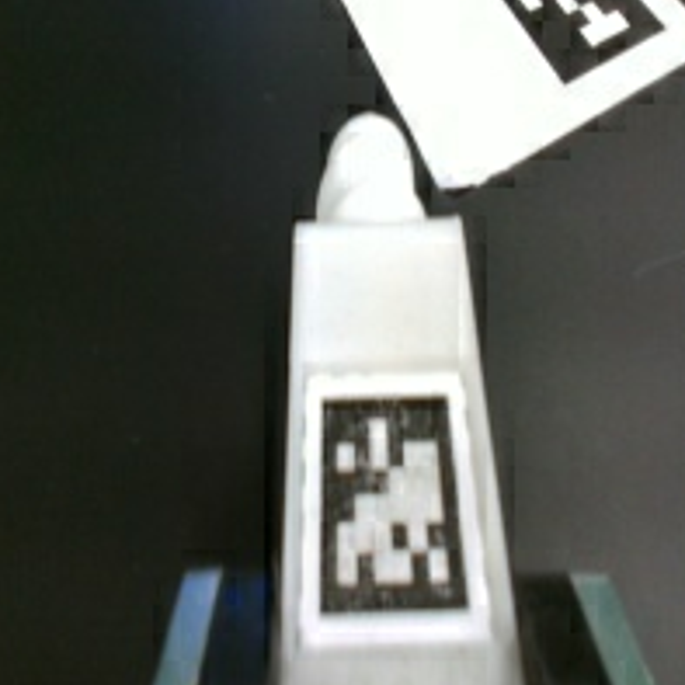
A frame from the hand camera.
Give me the range from the camera to the point at (262, 39). I need it in cm.

~17.5 cm

need distance the point at (262, 39) to the point at (168, 453)
I need it in cm.

~9.0 cm

Let me know the depth of the point at (119, 498). I need it in cm.

~11.3 cm

Where along the depth axis is the point at (332, 130), counting from the camera? I need it in cm.

~16.0 cm

distance from camera to the point at (168, 453)? I need it in cm.

~11.8 cm

Where along the depth axis is the point at (1, 259), counting from the camera? I need it in cm.

~13.5 cm

